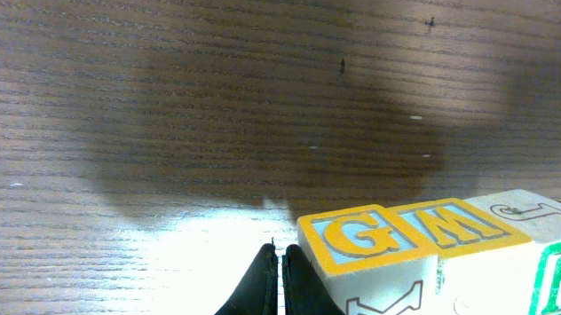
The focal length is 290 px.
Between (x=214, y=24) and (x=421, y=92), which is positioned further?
(x=421, y=92)

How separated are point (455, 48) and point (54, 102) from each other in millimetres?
144

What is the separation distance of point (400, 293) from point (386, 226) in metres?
0.018

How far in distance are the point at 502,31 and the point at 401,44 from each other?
0.148ft

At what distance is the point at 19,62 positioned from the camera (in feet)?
0.279

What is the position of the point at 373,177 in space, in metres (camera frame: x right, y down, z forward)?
(0.038, 0.008, 0.119)

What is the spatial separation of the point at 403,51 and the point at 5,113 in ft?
0.441

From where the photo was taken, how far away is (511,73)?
12.0cm

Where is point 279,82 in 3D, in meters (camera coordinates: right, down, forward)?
(0.000, -0.026, 0.102)

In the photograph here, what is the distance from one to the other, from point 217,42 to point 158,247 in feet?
0.253

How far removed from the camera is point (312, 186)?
0.115 meters

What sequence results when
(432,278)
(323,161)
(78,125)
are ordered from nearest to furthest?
(432,278)
(78,125)
(323,161)

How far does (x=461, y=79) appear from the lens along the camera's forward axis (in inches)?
4.56

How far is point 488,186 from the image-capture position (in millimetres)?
133

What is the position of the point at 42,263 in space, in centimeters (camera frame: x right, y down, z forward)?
(-8.4, 3.7, 10.1)

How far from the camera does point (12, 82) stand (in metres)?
0.086

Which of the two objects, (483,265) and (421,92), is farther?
(421,92)

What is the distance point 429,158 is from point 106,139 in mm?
124

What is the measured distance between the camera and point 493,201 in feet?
0.320

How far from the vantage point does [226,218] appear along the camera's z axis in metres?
0.111

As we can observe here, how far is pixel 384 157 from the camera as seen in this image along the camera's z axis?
0.118 metres

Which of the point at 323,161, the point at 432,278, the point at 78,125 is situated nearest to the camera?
the point at 432,278

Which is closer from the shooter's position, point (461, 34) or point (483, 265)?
point (483, 265)
